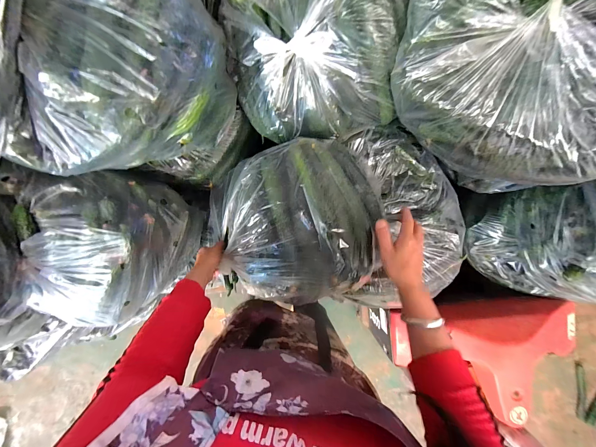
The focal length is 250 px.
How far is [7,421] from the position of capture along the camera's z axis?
131.5 cm

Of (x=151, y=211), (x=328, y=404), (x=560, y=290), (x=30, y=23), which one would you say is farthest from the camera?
(x=560, y=290)

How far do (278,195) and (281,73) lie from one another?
0.26 metres

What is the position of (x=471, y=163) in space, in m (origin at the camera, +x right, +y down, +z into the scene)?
(0.323, -0.112, 0.467)

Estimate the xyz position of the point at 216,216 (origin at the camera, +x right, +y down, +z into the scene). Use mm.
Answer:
(-217, -18, 666)

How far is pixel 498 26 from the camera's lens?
0.37 m

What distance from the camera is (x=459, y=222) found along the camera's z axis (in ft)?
2.05

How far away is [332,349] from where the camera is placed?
1.879 feet

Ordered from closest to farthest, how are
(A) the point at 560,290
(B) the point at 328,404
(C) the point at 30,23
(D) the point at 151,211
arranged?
(B) the point at 328,404
(C) the point at 30,23
(D) the point at 151,211
(A) the point at 560,290

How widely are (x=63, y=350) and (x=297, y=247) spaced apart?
1.66 meters

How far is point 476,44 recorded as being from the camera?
383 millimetres

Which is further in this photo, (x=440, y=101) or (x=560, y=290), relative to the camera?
(x=560, y=290)

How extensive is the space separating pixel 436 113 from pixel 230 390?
51.3 cm

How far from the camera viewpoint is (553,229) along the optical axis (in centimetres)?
63.3

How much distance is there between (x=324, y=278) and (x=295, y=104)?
380mm

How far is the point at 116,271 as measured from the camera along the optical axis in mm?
529

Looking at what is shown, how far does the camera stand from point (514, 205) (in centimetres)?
74.7

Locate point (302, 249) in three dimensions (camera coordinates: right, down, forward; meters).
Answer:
(0.009, 0.052, 0.507)

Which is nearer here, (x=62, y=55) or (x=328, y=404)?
(x=328, y=404)

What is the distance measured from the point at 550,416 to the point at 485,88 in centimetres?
171.5

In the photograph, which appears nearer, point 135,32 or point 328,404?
point 328,404

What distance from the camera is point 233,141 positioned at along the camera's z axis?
0.66 metres

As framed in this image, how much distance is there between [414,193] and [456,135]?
0.17 metres
